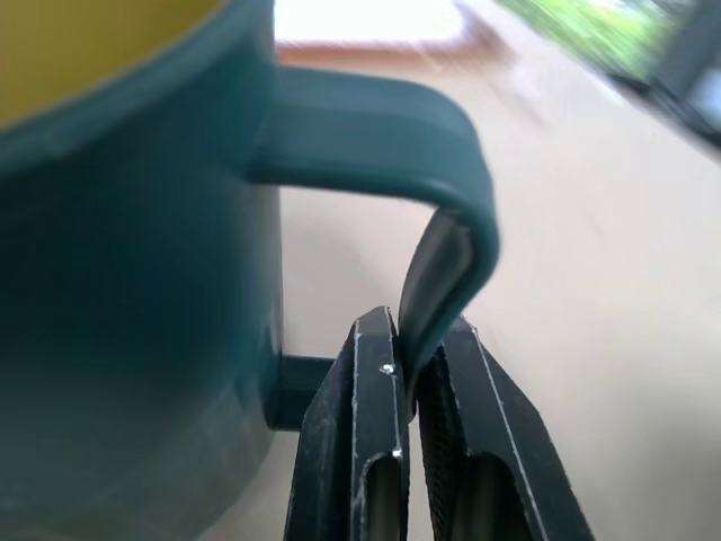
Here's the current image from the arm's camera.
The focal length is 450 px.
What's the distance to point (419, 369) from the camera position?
I'd say 74 mm.
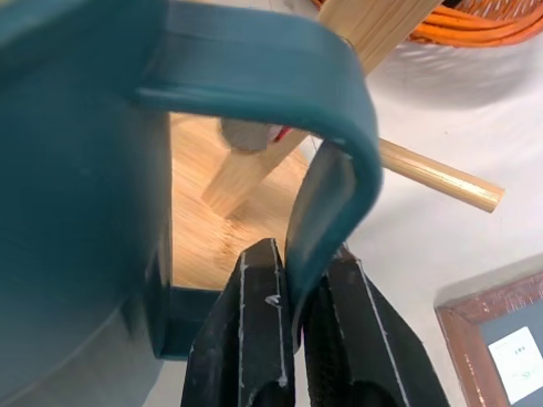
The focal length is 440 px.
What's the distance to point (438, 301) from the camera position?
I'd say 284 mm.
